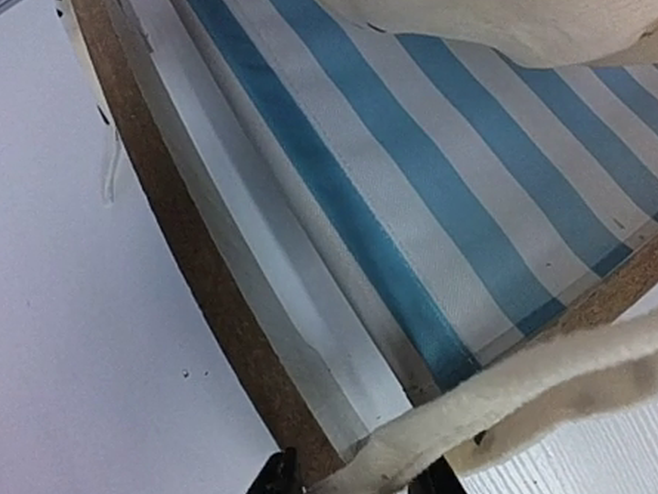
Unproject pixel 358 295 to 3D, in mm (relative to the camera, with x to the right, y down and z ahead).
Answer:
(11, 17, 180)

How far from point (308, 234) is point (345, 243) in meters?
0.015

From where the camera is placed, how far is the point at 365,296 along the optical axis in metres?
0.180

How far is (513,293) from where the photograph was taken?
18.3 centimetres

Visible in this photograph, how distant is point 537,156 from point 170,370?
22.6 centimetres

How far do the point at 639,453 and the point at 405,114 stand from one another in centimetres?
23.9

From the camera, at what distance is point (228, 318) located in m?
0.133

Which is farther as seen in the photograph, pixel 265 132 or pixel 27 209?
pixel 27 209

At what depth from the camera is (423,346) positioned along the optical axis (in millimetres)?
174

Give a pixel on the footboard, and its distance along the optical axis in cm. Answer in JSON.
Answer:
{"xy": [185, 228], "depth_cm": 14.0}

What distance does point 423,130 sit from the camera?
0.667ft

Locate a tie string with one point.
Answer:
(612, 367)

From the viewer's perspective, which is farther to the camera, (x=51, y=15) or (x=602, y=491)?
(x=51, y=15)

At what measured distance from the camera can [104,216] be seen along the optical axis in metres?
0.308

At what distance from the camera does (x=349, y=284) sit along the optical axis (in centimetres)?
18.2

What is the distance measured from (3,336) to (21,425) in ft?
0.199

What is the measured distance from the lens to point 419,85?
0.209 metres

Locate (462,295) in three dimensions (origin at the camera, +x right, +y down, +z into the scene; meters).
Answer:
(0.050, 0.018, 0.185)

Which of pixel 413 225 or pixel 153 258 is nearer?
pixel 413 225
